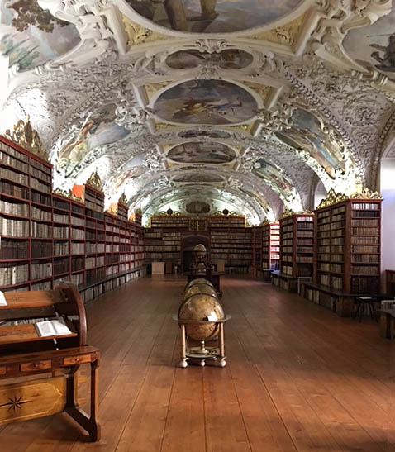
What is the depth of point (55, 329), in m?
4.523
